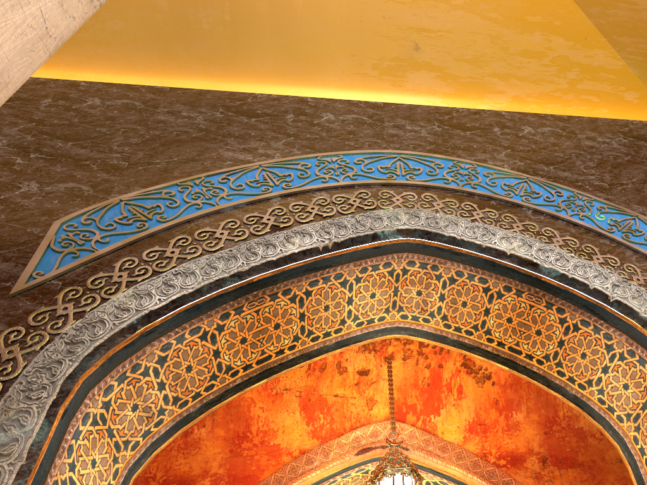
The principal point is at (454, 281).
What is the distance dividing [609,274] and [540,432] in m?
3.35

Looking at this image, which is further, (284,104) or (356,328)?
(284,104)

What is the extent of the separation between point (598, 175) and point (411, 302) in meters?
2.19

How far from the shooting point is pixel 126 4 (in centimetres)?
496

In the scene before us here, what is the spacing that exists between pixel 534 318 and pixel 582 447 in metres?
3.14

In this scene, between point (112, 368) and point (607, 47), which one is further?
point (607, 47)

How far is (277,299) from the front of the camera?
3.79 metres

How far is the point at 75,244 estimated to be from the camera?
3.50 m

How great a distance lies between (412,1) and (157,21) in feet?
7.90

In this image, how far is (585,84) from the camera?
6.07m

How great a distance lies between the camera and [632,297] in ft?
12.4

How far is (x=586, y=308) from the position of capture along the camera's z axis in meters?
3.93

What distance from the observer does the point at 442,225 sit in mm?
4063

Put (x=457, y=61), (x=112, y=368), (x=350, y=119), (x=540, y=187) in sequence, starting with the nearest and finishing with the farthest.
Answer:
(x=112, y=368), (x=540, y=187), (x=350, y=119), (x=457, y=61)

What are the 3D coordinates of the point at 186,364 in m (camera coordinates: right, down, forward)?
(-1.75, 0.55, 3.55)

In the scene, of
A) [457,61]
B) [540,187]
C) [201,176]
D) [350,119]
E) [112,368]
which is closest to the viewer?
[112,368]

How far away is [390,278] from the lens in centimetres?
428

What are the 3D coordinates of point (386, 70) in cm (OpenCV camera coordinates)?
(-73, -220, 562)

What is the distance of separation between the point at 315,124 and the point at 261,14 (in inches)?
48.4

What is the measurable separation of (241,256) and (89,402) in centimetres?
116

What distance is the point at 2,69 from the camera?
1206 mm

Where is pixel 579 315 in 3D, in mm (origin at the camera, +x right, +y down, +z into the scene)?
(941, 256, 4004)

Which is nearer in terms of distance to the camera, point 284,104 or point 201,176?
point 201,176
